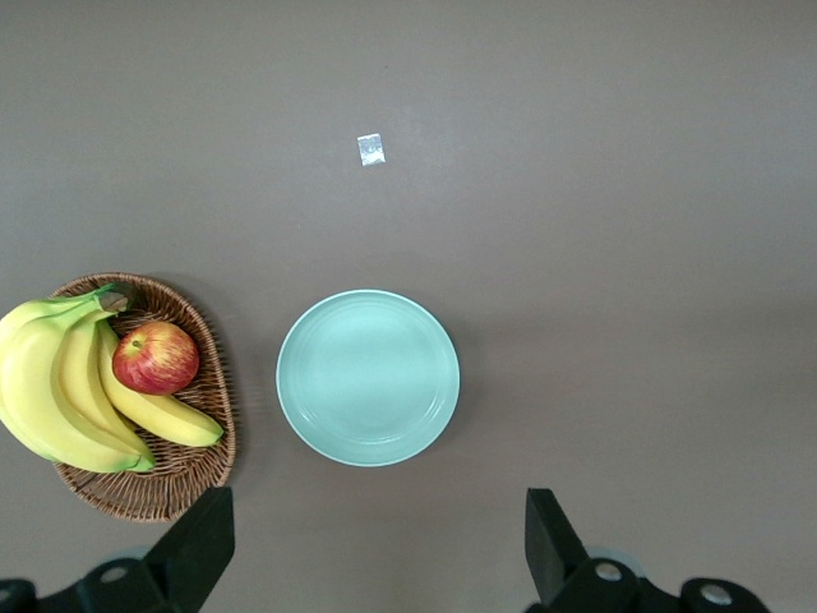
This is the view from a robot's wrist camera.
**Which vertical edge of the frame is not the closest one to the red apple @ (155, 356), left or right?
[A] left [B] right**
B

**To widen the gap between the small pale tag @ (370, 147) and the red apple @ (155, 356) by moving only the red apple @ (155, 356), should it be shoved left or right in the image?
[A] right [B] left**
B

